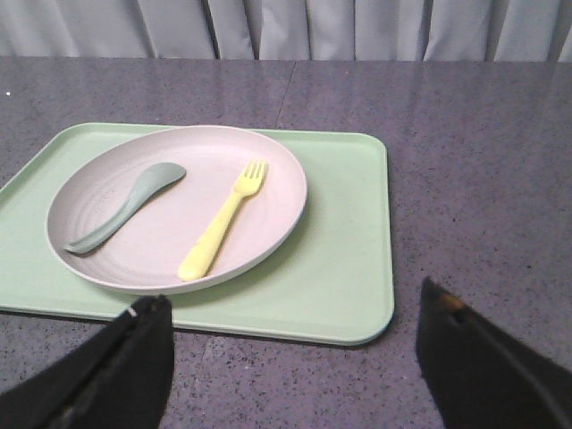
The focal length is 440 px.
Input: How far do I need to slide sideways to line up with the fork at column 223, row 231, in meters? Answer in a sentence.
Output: The side-to-side move that centers the gripper on the fork at column 223, row 231 is 0.056m to the left.
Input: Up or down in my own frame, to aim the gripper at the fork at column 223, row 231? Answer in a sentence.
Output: In the tool frame, the vertical direction toward the fork at column 223, row 231 is down.
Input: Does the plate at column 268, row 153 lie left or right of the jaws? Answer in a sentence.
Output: To grasp the plate at column 268, row 153, the jaws have to slide left.
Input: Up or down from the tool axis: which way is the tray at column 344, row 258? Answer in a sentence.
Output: In gripper coordinates, the vertical direction toward the tray at column 344, row 258 is down.
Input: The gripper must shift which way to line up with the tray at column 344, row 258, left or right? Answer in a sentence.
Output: In this image, the tray at column 344, row 258 sits on the gripper's right.
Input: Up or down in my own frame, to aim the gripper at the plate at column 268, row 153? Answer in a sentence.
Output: For pointing at the plate at column 268, row 153, the required vertical shift in gripper coordinates is down.
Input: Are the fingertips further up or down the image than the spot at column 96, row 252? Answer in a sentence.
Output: The fingertips are further down in the image.
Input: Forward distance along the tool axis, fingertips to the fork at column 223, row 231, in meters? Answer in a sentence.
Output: The approach depth from the fingertips to the fork at column 223, row 231 is about 0.248m.
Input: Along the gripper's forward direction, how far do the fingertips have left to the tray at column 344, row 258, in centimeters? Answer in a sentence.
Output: Projected onto the approach axis, the distance from the fingertips to the tray at column 344, row 258 comes to 22.1cm.
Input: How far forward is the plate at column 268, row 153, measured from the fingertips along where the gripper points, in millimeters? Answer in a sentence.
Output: The along-axis distance from the fingertips to the plate at column 268, row 153 works out to 337mm.
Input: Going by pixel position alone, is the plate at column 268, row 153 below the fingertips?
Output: No.
